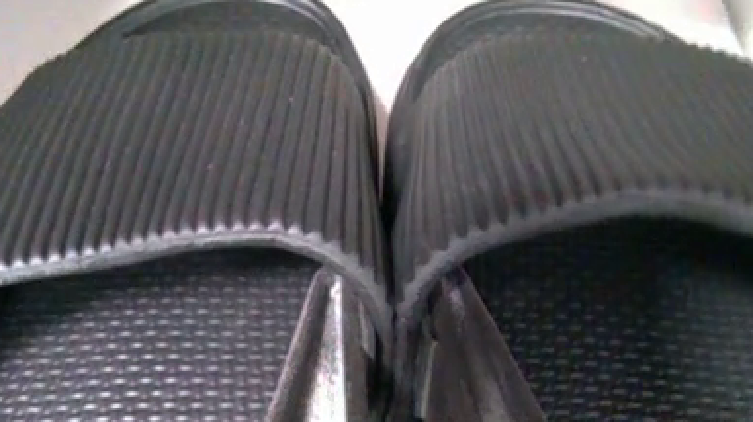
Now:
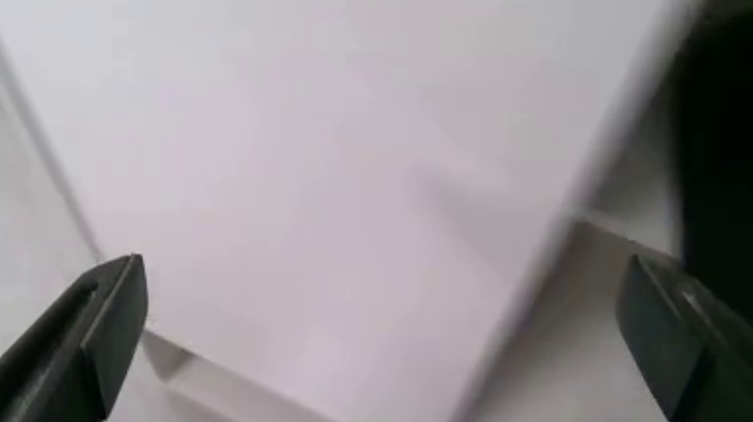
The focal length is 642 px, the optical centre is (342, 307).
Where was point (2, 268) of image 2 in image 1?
out of view
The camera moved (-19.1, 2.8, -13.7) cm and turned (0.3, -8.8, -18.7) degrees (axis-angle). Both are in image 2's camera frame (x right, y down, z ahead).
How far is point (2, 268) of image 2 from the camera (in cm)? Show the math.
In image 1: out of view, so can't triangulate
Depth by eye ≈ 62.9 cm
